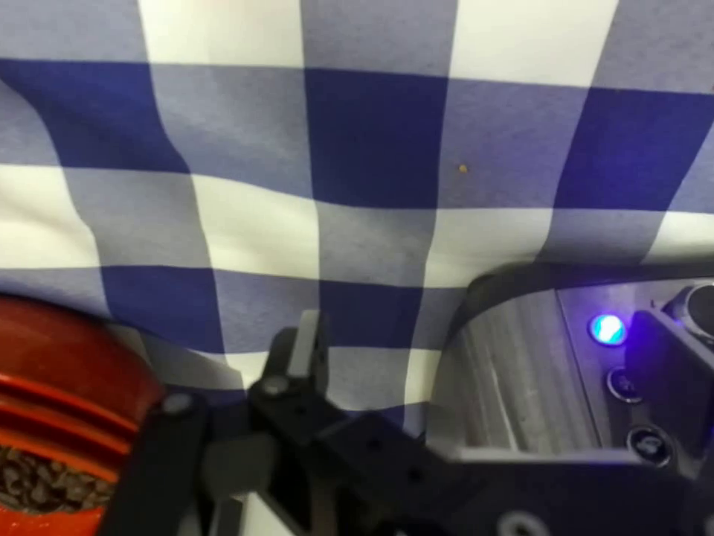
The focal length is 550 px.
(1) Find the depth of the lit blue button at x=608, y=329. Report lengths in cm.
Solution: 15.9 cm
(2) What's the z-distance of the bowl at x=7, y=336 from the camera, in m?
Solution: 0.183 m
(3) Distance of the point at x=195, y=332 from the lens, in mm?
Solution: 225 mm
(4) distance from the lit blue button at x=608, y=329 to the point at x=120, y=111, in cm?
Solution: 15.2 cm
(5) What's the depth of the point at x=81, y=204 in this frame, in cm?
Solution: 17.9 cm
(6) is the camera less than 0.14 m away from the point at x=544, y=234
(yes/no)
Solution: No
